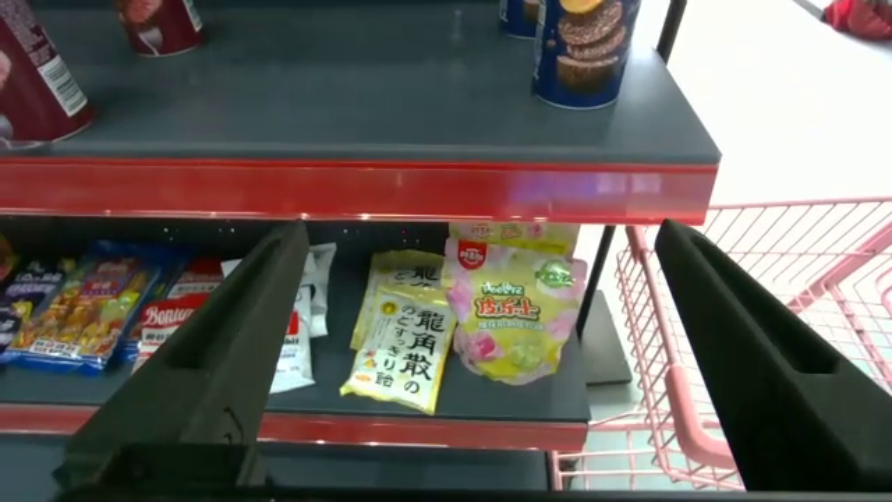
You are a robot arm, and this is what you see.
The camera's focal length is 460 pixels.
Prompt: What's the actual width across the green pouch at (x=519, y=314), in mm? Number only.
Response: 152

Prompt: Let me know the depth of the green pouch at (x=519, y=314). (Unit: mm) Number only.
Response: 565

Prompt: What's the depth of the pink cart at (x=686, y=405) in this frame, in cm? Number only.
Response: 39.2

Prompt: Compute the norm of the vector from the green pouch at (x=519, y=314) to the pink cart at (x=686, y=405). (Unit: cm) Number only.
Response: 21.6

